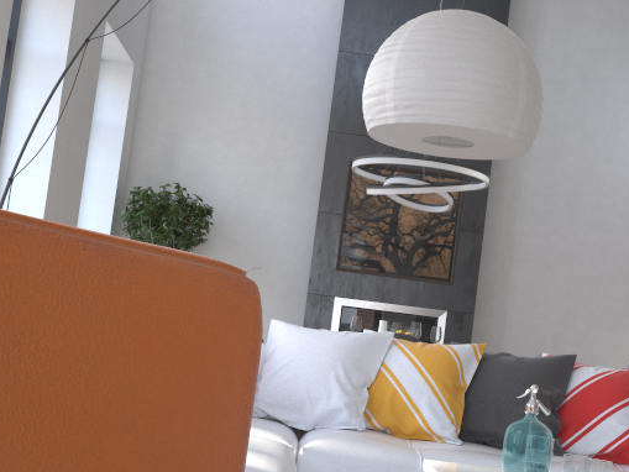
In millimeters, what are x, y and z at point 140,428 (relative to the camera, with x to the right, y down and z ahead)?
(-118, 131, 751)

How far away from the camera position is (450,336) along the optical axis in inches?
381

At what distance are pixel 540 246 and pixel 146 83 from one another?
3.93 meters

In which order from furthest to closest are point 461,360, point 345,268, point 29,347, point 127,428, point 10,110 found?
point 345,268
point 10,110
point 461,360
point 127,428
point 29,347

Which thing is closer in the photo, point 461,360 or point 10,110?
point 461,360

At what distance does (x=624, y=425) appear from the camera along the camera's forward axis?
4.21 meters

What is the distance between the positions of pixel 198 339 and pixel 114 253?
10cm

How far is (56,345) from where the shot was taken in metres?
0.69

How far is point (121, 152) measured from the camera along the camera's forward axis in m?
9.71

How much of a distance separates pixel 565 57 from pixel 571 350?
2761 mm

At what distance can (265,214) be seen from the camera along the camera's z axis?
33.2 feet

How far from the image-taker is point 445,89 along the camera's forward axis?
334 cm

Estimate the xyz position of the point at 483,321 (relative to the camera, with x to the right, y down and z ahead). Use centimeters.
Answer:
(156, 79, 1002)

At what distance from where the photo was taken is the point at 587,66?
1026cm

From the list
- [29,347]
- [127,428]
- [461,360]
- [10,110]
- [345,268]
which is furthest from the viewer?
[345,268]

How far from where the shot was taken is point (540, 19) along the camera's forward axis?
33.8 feet

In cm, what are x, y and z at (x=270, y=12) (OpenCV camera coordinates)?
(-40, -206, 1030)

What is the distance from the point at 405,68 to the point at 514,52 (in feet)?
1.15

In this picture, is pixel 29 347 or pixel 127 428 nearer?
pixel 29 347

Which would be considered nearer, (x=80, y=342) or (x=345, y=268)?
(x=80, y=342)

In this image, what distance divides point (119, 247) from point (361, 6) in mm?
9469

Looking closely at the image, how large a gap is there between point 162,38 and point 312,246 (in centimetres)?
235

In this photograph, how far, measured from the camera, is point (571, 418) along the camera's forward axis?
4281 mm
